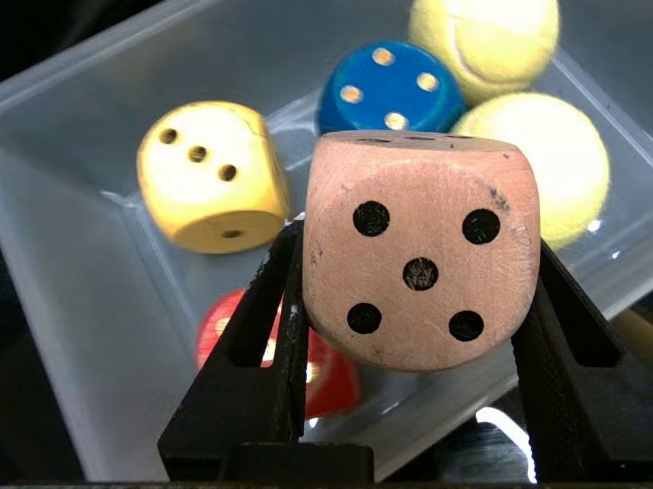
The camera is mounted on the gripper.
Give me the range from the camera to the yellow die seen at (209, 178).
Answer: approximately 16.7 cm
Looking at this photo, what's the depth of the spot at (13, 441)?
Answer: approximately 19.3 cm
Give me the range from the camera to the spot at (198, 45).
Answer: approximately 17.7 cm
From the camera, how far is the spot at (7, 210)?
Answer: approximately 15.9 cm
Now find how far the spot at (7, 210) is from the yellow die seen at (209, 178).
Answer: approximately 6.6 cm
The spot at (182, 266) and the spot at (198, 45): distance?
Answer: approximately 9.8 cm
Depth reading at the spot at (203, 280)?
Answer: approximately 21.6 cm
